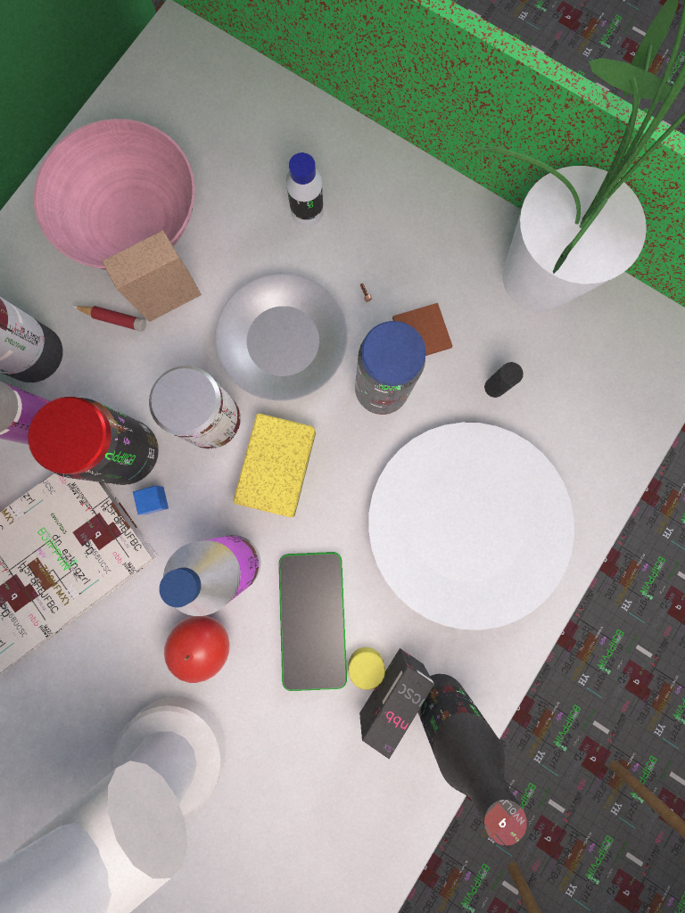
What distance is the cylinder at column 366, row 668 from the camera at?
22.2 in
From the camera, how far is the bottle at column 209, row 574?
16.9 in
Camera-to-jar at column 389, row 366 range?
18.8 in
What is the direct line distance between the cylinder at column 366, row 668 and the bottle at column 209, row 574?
9.4 in
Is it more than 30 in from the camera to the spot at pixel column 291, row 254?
no
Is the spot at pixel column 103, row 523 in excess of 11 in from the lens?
yes
